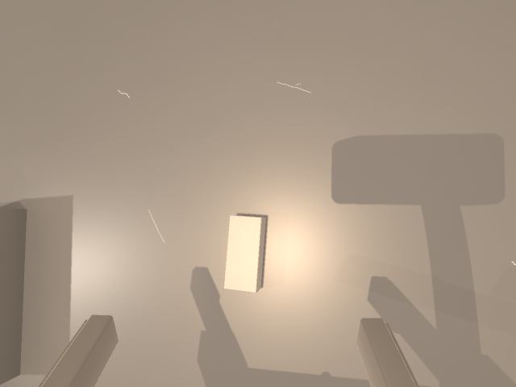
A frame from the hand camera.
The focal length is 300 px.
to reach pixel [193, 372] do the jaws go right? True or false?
false
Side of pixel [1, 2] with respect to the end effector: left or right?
left
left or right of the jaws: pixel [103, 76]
left
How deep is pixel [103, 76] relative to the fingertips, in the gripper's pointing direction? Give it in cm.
roughly 17.4 centimeters
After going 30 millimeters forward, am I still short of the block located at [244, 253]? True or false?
true
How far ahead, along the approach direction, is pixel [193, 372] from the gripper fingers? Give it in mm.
roughly 52 millimeters
